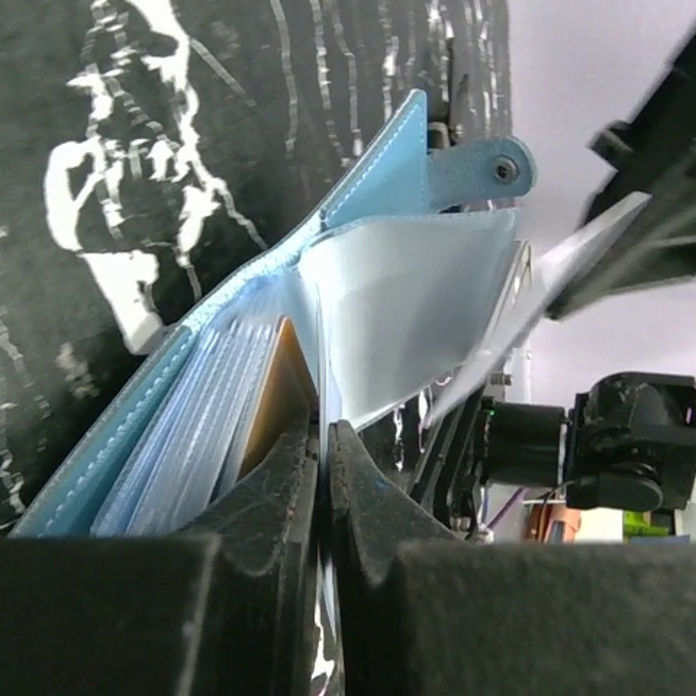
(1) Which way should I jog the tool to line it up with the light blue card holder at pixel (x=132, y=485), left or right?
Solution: left
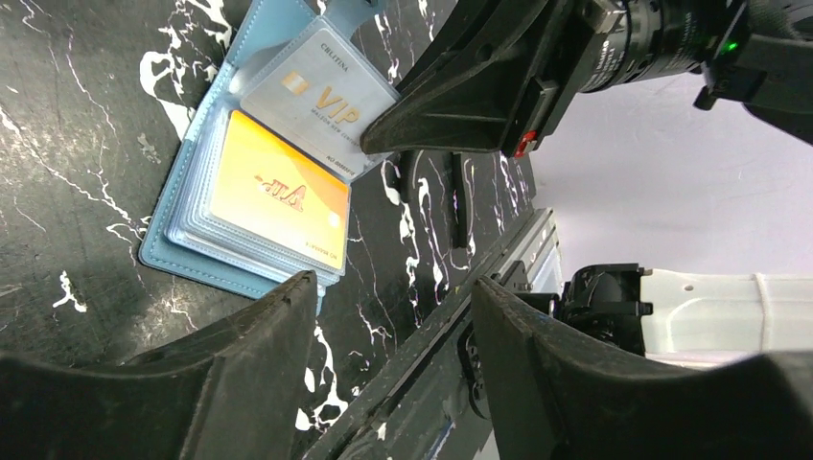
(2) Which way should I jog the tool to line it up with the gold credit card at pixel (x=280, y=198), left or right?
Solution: left
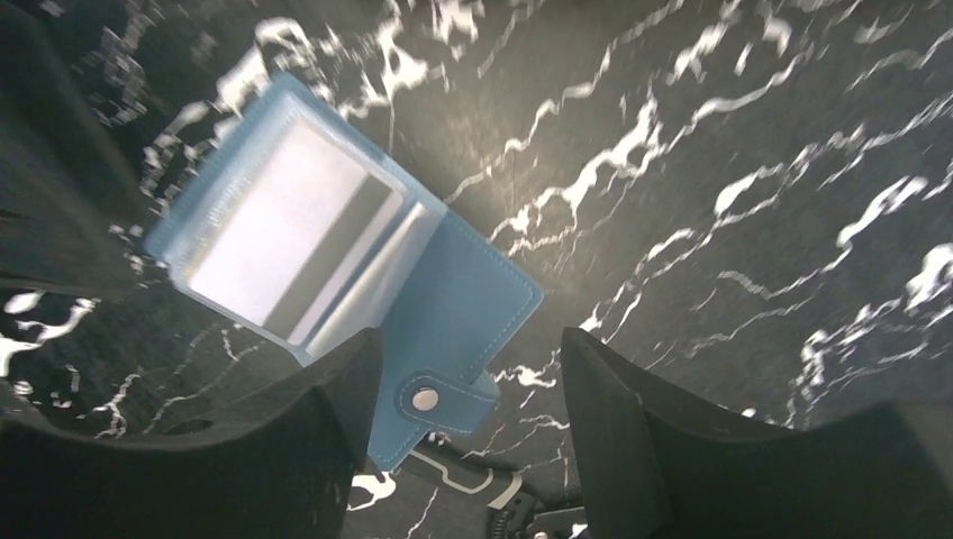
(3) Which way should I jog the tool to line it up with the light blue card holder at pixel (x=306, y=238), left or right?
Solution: left
